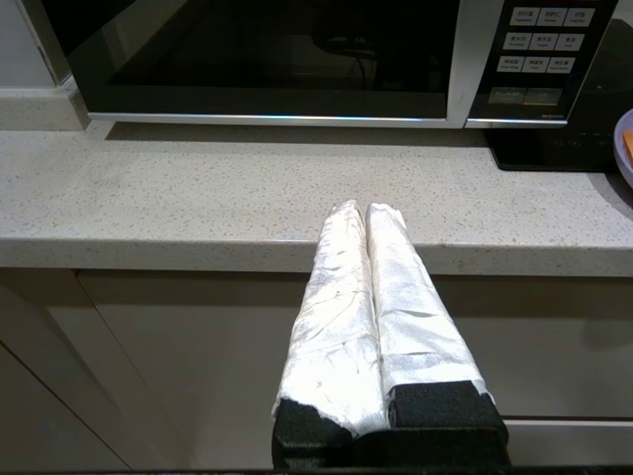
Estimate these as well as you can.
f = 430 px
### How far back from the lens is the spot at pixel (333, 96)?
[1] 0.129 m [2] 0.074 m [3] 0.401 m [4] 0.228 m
3

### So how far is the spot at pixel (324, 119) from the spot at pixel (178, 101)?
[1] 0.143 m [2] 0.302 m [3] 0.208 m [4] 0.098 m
1

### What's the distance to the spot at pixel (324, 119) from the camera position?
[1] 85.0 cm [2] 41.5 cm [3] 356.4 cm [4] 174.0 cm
2

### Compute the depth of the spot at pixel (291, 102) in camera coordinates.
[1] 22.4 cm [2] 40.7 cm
2

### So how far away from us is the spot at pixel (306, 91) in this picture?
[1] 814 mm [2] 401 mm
2

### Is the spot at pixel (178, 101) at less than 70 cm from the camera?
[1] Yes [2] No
1

